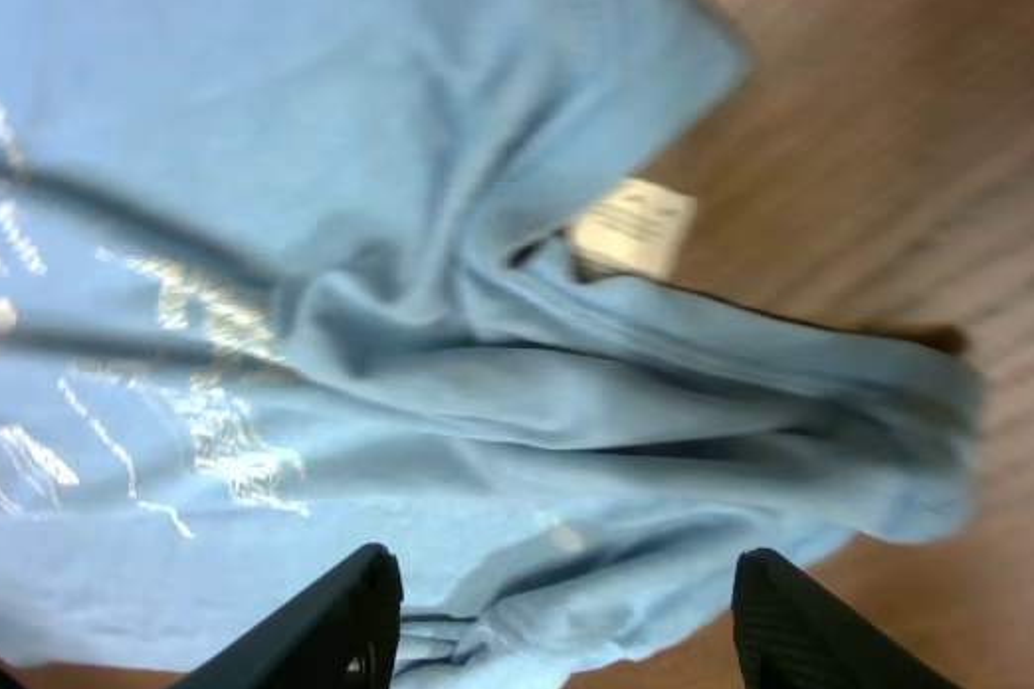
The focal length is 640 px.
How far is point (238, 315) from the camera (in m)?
0.219
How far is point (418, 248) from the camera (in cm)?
18.2
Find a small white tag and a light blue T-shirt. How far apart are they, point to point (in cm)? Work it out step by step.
Small white tag: at (630, 230), depth ≈ 16.0 cm
Light blue T-shirt: at (286, 359), depth ≈ 21.5 cm
Offset in the image plane ≈ 11.5 cm
Depth offset = 21.5 − 16.0 = 5.5 cm
Straight-line distance = √(offset in the image plane² + depth offset²) = √(11.5² + 5.5²) = 12.7 cm
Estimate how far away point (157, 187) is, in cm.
20.2
